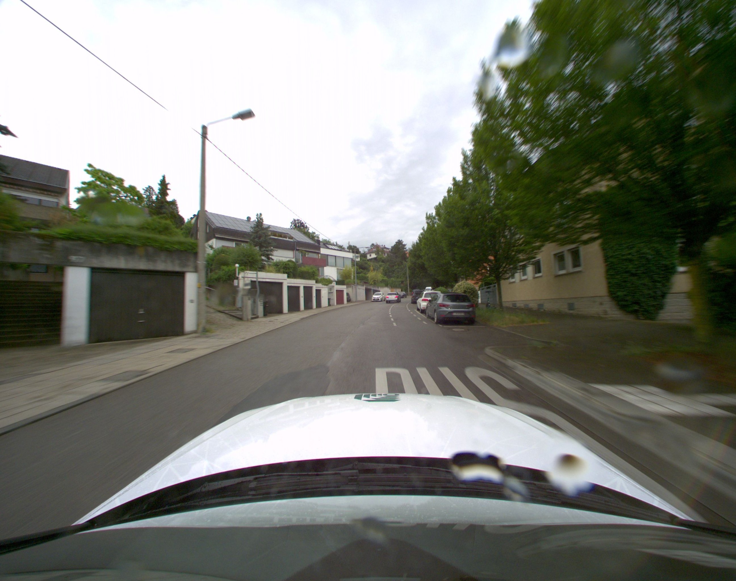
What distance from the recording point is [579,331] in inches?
346

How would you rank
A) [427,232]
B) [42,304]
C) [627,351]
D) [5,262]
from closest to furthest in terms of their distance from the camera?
[627,351], [5,262], [42,304], [427,232]

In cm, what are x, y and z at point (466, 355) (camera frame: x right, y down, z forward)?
(217, 153, 644)

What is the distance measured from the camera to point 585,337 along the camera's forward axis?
304 inches

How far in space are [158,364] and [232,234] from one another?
110 feet

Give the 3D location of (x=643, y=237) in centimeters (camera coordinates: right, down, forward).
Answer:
(542, -102, 552)

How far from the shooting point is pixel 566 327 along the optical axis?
9.70 metres

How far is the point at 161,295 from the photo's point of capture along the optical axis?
984 centimetres

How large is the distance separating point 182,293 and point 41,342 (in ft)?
13.4

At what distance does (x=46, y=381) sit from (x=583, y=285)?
17.0 m

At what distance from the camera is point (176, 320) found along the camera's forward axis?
10.0 m

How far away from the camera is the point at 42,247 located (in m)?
7.90

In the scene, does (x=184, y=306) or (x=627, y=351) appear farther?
(x=184, y=306)

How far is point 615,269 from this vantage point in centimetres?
1084

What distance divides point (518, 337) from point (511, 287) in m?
11.8

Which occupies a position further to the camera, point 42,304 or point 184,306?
point 42,304

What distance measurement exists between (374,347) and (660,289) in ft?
38.8

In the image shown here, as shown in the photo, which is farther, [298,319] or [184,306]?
[298,319]

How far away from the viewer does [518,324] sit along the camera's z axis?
36.4ft

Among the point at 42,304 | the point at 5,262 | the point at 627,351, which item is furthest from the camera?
the point at 42,304

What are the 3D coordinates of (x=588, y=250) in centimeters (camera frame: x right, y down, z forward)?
(939, -167, 1200)

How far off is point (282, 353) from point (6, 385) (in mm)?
4493

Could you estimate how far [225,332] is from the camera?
10.7 m
